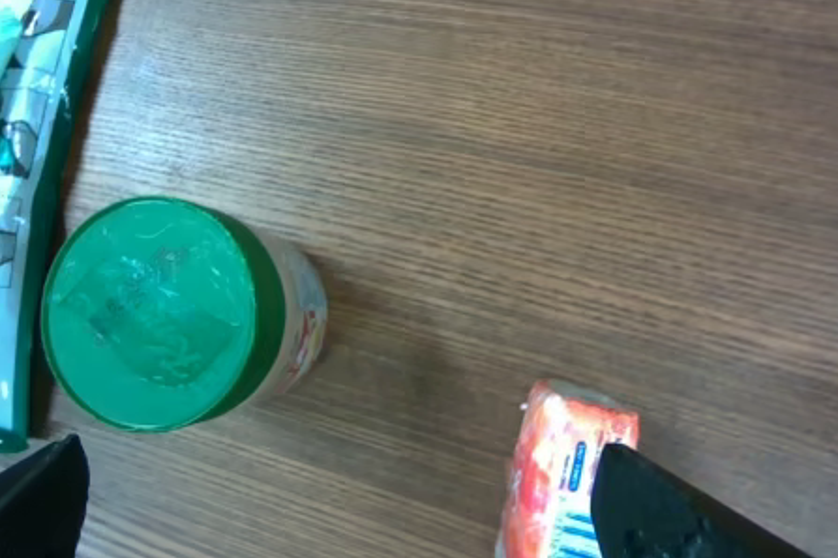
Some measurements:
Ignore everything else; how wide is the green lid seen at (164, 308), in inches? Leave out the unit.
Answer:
2.7
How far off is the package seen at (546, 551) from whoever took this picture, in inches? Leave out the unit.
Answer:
6.5
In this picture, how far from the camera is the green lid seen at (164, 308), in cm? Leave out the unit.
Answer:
16.7
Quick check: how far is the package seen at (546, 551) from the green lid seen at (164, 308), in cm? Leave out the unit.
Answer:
12.4
